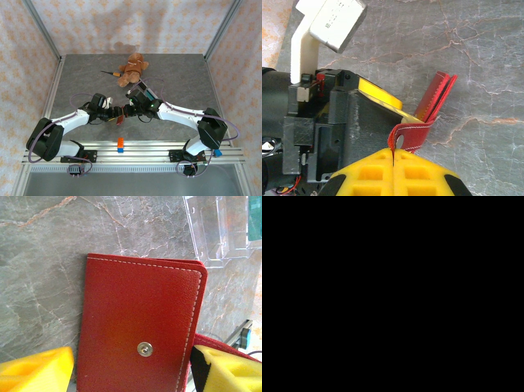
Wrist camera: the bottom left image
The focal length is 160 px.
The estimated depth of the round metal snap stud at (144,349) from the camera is 4 in.
